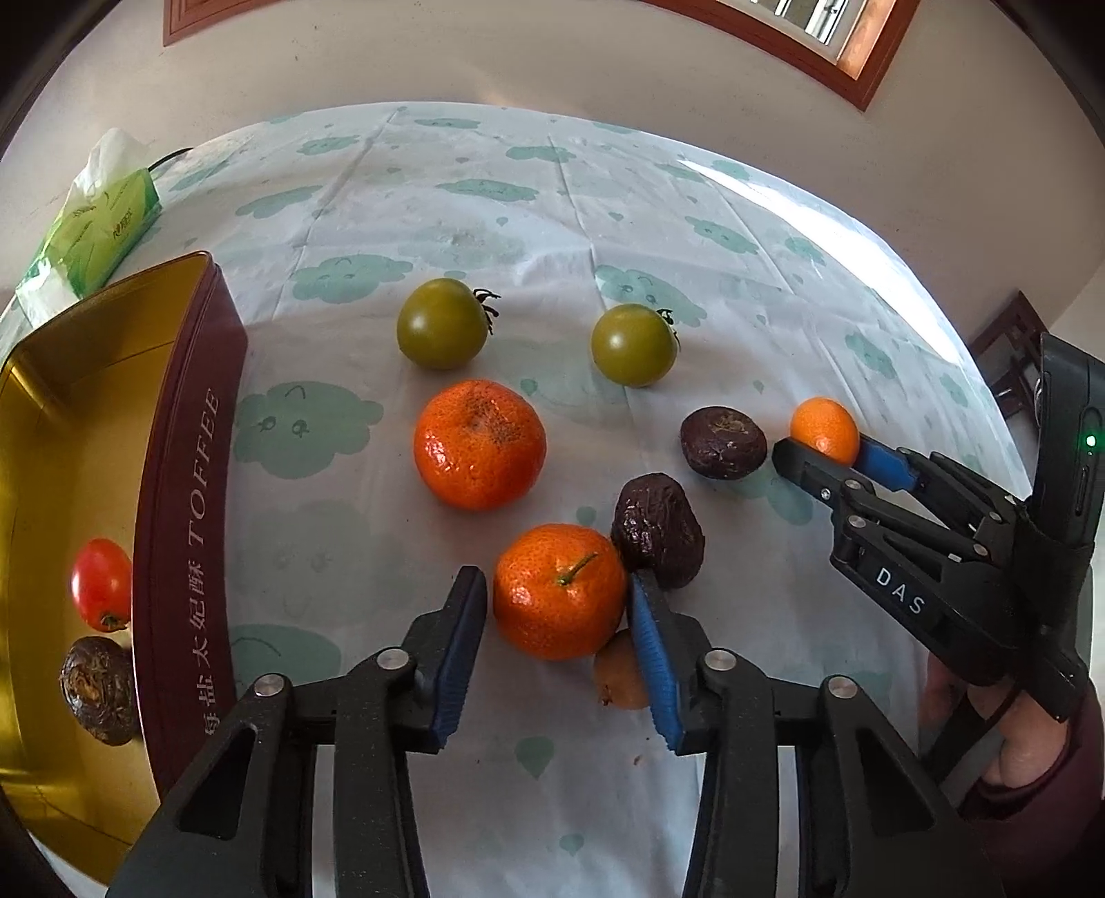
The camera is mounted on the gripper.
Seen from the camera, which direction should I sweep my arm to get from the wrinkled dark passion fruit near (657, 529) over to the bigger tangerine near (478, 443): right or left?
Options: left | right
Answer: left
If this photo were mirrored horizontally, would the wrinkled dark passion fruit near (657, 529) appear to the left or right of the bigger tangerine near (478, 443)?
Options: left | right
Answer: left
